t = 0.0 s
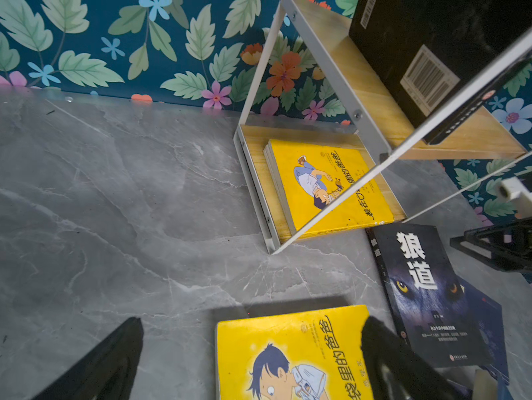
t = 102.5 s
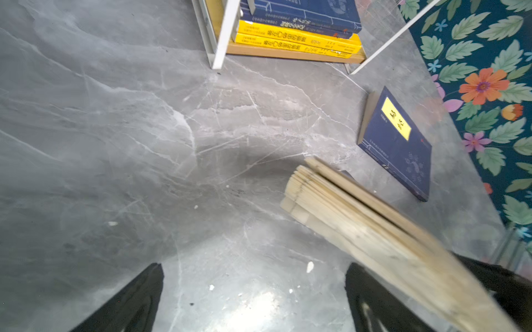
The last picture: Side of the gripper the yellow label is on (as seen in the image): right
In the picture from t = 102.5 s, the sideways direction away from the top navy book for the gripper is left.
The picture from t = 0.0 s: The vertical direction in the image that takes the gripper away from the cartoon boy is up.
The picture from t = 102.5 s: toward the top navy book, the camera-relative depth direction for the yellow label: closer
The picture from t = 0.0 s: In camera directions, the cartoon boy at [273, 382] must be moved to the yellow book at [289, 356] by 1.9 cm right, 1.5 cm up and 1.7 cm forward.
